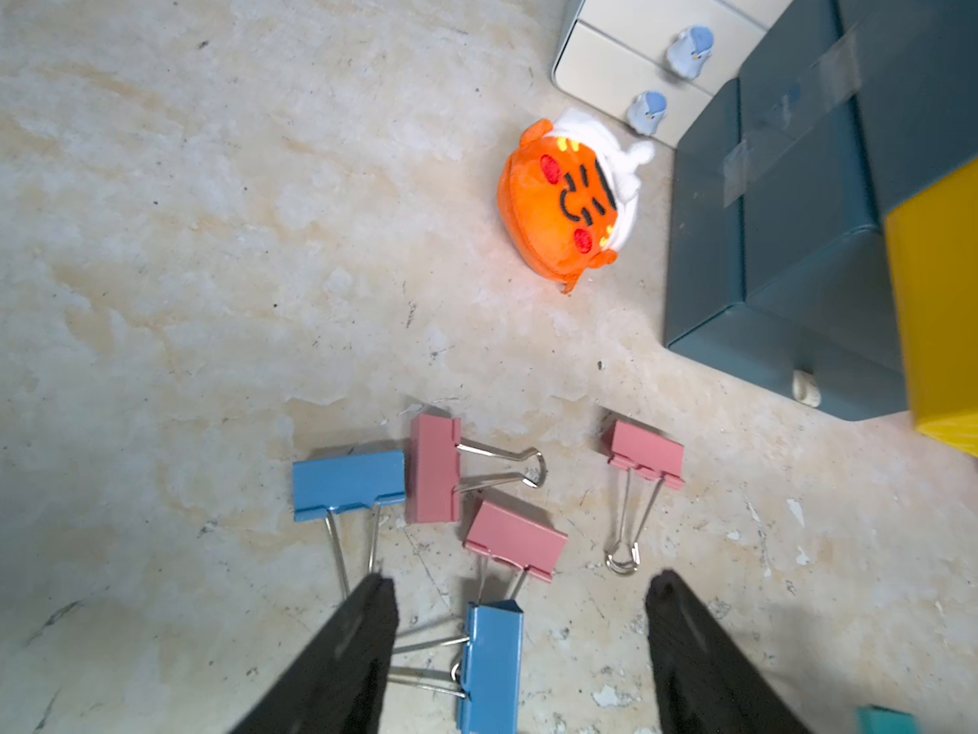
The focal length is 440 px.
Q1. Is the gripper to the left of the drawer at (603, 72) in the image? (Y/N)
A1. Y

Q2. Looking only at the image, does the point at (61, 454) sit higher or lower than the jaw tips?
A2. higher

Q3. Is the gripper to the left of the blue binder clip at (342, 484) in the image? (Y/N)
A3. N

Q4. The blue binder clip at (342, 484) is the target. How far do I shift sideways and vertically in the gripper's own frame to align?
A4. 9.0 cm left, then 6.3 cm down

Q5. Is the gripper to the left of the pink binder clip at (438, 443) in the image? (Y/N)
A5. N

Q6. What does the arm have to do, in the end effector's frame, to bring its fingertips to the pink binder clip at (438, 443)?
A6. 4.9 cm left, then 6.1 cm down, then 12.3 cm forward

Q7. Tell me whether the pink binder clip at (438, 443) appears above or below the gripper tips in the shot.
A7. above

